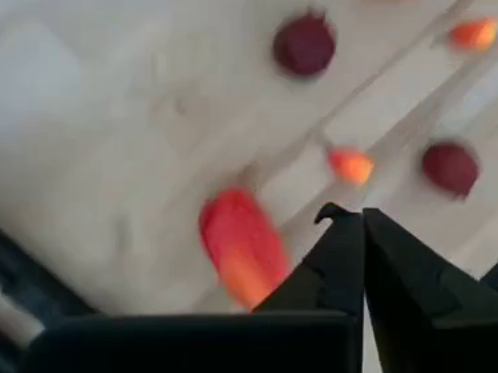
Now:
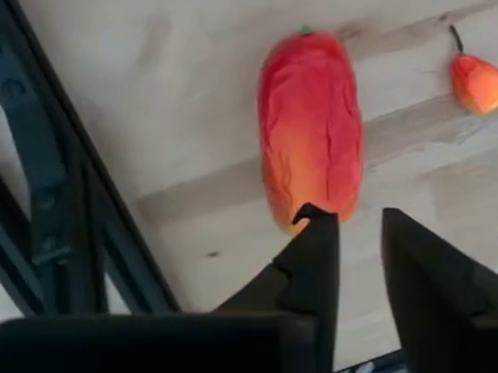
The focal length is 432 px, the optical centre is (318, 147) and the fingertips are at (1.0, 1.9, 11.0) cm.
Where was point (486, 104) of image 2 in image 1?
[362, 177]
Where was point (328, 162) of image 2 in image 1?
[264, 269]
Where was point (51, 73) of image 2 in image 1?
[63, 283]
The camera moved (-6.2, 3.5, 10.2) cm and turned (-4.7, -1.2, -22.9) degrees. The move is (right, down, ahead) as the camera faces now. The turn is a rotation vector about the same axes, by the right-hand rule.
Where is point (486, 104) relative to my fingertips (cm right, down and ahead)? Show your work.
Same point in image 1: (362, 177)
Lens distortion: small
With the camera's turn undone = (362, 177) rotated by (4.7, 1.2, 22.9) degrees = (363, 159)
Shift in x = 363 − 486 = -123 px
Pixels from centre = 363 − 318 = 45 px
Depth = (focal length × move right − pixels from centre × move ahead) / shift = (432 × (-6.2) − 45 × 10.2) / (-123) = (-2678.4 − 459) / (-123) = -3137.4 / (-123) = 25.5 cm
Right of the camera = (x − centre x) × depth / focal length = (486 − 318) × 25.5 / 432 = 9.9 cm
Down from the camera = (y − centre y) × depth / focal length = (104 − 147) × 25.5 / 432 = -2.5 cm
From the fingertips = (right, down, depth) − fingertips = (9.9, -2.5, 25.5) − (1.0, 1.9, 11.0) = (8.9, -4.4, 14.5) cm
Between the fingers? no
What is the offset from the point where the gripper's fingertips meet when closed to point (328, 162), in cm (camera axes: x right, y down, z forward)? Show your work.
Same point in image 1: (264, 269)
Lens distortion: small
With the camera's turn undone = (264, 269) rotated by (4.7, 1.2, 22.9) degrees = (238, 204)
Shift in x = 238 − 328 = -90 px
Pixels from centre = 238 − 318 = -80 px
Depth = (focal length × move right − pixels from centre × move ahead) / shift = (432 × (-6.2) − (-80) × 10.2) / (-90) = (-2678.4 − (-816)) / (-90) = -1862.4 / (-90) = 20.7 cm
Right of the camera = (x − centre x) × depth / focal length = (328 − 318) × 20.7 / 432 = 0.5 cm
Down from the camera = (y − centre y) × depth / focal length = (162 − 147) × 20.7 / 432 = 0.7 cm
From the fingertips = (right, down, depth) − fingertips = (0.5, 0.7, 20.7) − (1.0, 1.9, 11.0) = (-0.5, -1.2, 9.7) cm
Between the fingers? no
